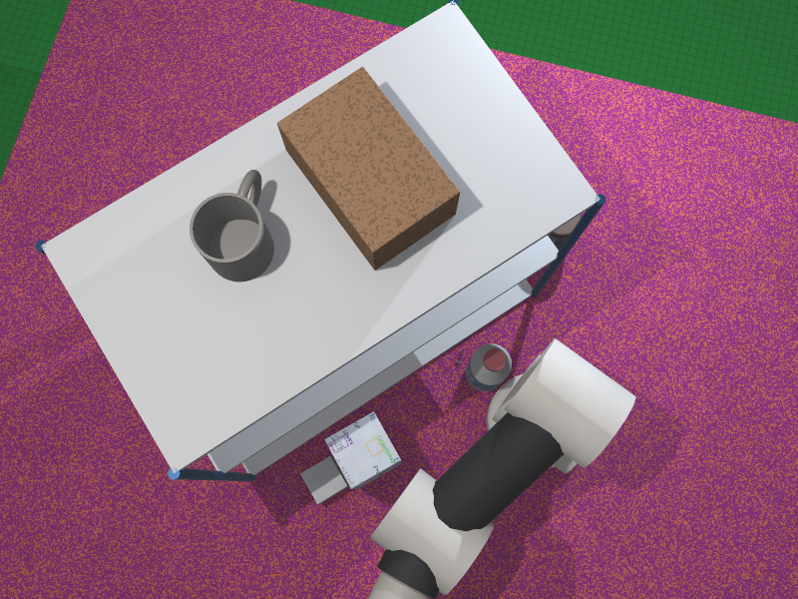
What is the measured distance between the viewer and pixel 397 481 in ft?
4.097

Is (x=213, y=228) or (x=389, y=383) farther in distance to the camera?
(x=389, y=383)

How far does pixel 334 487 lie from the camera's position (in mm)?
1200

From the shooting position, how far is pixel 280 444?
1249 millimetres

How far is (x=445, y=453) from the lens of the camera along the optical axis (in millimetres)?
1257

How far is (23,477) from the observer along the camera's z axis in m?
1.250

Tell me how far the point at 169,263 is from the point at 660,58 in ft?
5.124

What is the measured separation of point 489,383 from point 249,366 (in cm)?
44.0

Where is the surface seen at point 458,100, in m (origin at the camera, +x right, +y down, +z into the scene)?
(0.063, -0.210, 0.900)

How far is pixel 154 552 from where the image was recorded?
4.028ft

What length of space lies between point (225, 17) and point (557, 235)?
66.1 centimetres

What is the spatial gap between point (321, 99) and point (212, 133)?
1.934 feet

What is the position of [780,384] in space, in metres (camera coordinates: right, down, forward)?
(0.572, 0.128, 1.279)

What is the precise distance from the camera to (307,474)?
3.948 feet

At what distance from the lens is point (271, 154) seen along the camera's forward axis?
88.7cm

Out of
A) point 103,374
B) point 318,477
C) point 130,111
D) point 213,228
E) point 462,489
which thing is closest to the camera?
point 213,228

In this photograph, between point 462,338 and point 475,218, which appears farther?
point 462,338

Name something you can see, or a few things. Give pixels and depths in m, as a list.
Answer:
- cube (324, 479): 1.202 m
- box (363, 451): 1.058 m
